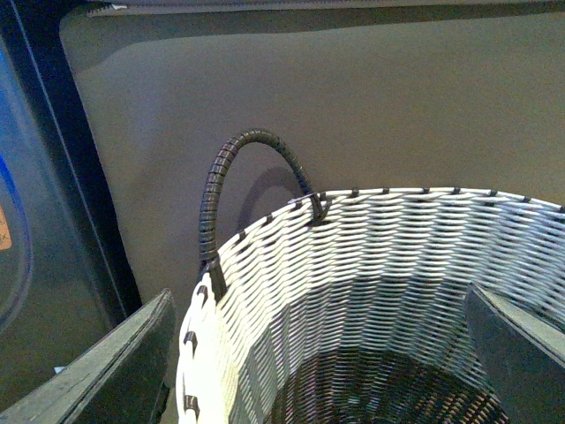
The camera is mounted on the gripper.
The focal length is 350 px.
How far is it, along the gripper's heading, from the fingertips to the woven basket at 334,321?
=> 23.9 centimetres.
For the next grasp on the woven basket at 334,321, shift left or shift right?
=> Right.
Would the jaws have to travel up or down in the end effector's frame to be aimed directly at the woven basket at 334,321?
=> Down.
